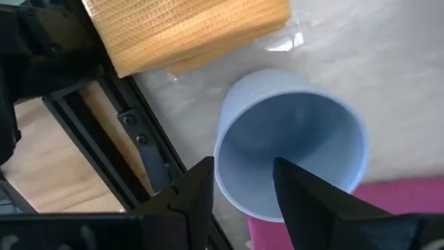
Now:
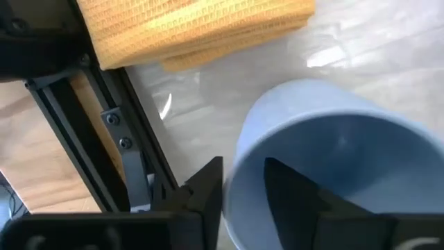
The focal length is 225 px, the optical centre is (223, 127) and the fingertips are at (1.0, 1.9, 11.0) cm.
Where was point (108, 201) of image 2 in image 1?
[127, 194]
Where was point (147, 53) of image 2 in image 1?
[161, 60]
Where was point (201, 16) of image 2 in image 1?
[204, 26]
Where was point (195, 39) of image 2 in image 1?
[201, 45]
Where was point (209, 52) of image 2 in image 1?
[208, 54]
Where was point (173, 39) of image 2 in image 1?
[182, 47]
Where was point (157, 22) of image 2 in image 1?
[167, 34]
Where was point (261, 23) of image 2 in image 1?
[251, 29]
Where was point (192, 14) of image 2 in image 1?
[196, 25]
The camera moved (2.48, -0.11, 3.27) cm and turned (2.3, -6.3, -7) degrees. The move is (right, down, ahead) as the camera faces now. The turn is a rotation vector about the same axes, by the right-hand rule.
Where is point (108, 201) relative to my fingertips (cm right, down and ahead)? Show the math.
Same point in image 1: (127, 194)
Lens distortion: small
Without the rotation = (127, 194) rotated by (-2.3, 6.3, 7) degrees = (146, 191)
Disparity in x = 146 - 108 = 38 px
Pixels from centre = 146 - 223 = -77 px
Depth = (focal length * move right - pixels from centre * move ahead) / disparity = (225 * 2.48 - (-77) * 3.27) / 38 = (558 - (-251.79)) / 38 = 809.79 / 38 = 21.3 cm
Right of the camera = (x - centre x) * depth / focal length = (108 - 223) * 21.3 / 225 = -10.9 cm
Down from the camera = (y - centre y) * depth / focal length = (201 - 127) * 21.3 / 225 = 7.0 cm
Offset = (right, down, depth) - fingertips = (-10.9, 7.0, 21.3) - (1.0, 1.9, 11.0) = (-11.9, 5.1, 10.3) cm
If I closed now, would that point be between the fingertips? no
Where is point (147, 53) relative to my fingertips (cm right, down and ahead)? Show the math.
Same point in image 1: (161, 60)
Lens distortion: small
Without the rotation = (161, 60) rotated by (-2.3, 6.3, 7) degrees = (195, 66)
Disparity in x = 195 - 147 = 48 px
Pixels from centre = 195 - 223 = -28 px
Depth = (focal length * move right - pixels from centre * move ahead) / disparity = (225 * 2.48 - (-28) * 3.27) / 48 = (558 - (-91.56)) / 48 = 649.56 / 48 = 13.5 cm
Right of the camera = (x - centre x) * depth / focal length = (147 - 223) * 13.5 / 225 = -4.6 cm
Down from the camera = (y - centre y) * depth / focal length = (53 - 127) * 13.5 / 225 = -4.4 cm
Offset = (right, down, depth) - fingertips = (-4.6, -4.4, 13.5) - (1.0, 1.9, 11.0) = (-5.6, -6.3, 2.5) cm
If I closed now, would that point be between the fingertips? no
